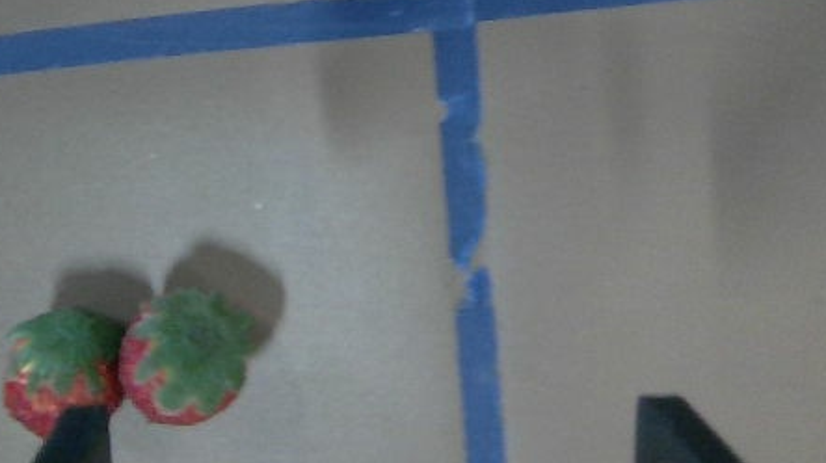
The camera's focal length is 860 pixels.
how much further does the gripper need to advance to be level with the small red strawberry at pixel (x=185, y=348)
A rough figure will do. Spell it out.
four centimetres
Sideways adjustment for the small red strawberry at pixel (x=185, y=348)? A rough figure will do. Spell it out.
left by four centimetres
